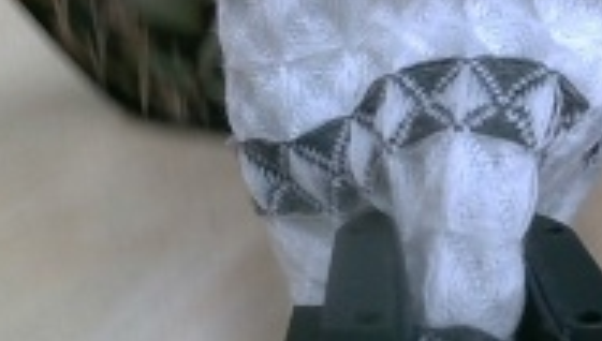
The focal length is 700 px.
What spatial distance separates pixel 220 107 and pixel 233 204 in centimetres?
2.7

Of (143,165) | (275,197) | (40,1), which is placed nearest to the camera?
(275,197)

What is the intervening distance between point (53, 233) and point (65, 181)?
0.050 feet

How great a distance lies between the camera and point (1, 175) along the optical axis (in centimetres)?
19.3

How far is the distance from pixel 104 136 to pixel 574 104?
147 mm

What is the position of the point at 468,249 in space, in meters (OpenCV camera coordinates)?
(0.018, 0.008, 0.072)

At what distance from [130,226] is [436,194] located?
0.421 feet

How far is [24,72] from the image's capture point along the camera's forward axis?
210mm

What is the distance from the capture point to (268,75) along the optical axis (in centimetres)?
8.9

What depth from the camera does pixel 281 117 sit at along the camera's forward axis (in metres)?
0.090

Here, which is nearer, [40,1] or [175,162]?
[40,1]

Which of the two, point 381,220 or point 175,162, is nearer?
point 381,220

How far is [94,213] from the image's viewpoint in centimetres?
18.9

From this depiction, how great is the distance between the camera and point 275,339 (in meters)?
0.176

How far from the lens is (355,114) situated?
0.087 m

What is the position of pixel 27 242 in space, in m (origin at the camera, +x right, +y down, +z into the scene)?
(-0.068, 0.019, 0.183)

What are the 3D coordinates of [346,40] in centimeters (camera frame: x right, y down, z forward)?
(0.6, -1.6, 8.7)

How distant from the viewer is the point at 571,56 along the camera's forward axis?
3.29 inches

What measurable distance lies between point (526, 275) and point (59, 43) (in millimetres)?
139

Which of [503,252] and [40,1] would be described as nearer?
[503,252]

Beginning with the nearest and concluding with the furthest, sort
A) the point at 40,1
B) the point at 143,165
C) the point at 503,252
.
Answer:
the point at 503,252, the point at 40,1, the point at 143,165

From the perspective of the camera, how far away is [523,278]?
7.2 cm
